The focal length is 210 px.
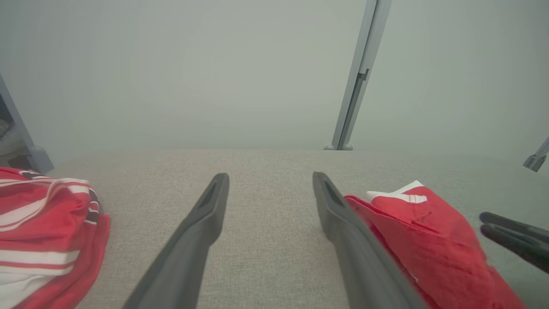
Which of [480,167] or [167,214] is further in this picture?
[480,167]

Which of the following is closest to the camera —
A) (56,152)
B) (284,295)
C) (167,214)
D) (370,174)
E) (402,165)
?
(284,295)

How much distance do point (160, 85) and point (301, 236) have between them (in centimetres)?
57.7

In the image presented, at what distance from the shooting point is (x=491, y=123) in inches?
32.04

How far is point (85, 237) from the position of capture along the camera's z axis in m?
0.186

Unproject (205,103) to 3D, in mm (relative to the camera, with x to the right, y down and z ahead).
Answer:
(-208, -182, 632)

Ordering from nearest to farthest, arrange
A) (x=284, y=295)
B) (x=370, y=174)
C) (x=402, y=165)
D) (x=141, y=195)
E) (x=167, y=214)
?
(x=284, y=295) < (x=167, y=214) < (x=141, y=195) < (x=370, y=174) < (x=402, y=165)

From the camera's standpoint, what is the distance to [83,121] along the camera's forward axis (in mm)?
601

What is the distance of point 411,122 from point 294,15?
561mm

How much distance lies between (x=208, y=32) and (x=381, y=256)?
0.635 metres

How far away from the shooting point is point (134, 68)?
55.3 cm

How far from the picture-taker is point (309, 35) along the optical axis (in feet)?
1.893

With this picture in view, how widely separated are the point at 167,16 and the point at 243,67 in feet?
0.716

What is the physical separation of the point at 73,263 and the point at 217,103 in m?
0.539

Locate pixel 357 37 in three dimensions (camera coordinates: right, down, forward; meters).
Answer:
(0.238, -0.365, 0.597)

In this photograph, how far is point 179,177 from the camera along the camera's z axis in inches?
13.01

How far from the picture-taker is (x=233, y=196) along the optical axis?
29.5 centimetres

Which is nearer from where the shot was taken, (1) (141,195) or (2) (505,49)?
(1) (141,195)

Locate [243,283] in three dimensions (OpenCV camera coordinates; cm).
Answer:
(-2.9, 11.2, 19.5)

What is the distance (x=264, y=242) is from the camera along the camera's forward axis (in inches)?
9.26

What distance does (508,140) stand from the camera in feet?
2.867

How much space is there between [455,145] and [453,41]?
1.390ft
